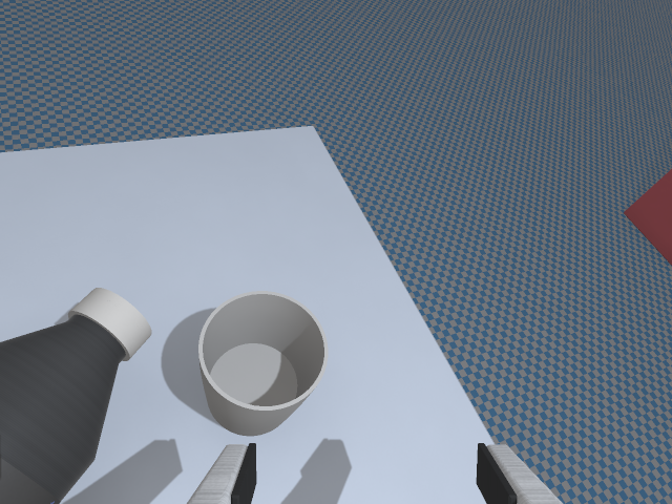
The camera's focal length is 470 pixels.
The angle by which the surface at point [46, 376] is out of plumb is 58°.
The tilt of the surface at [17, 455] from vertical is 52°.
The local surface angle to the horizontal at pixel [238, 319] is 85°.
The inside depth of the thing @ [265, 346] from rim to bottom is 0.040 m.
